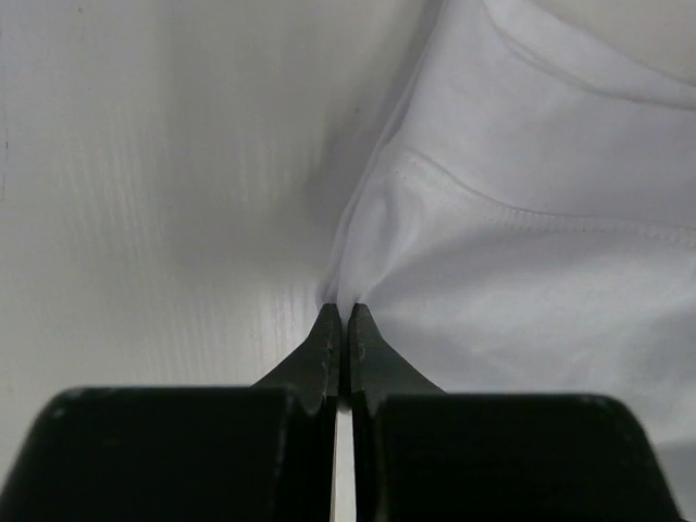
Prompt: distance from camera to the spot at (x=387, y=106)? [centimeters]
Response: 17.5 cm

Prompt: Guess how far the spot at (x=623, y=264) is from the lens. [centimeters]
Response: 19.3 cm

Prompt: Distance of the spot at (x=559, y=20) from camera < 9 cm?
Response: no

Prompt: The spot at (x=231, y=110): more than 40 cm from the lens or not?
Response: no

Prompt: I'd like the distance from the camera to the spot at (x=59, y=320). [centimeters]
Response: 17.5 cm

